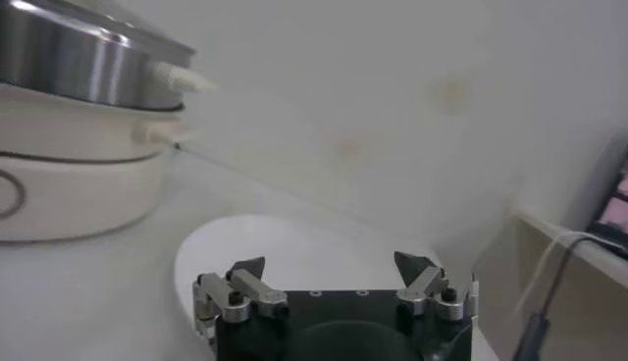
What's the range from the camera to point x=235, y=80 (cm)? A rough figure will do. 69 centimetres.
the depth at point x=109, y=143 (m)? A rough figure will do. Maybe 0.31 metres.
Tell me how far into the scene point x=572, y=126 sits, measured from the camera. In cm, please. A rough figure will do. Around 66 centimetres.
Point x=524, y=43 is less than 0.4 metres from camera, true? no
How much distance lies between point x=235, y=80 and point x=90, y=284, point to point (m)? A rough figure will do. I'd say 0.51 metres.
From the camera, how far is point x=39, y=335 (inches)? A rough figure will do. That's 9 inches.
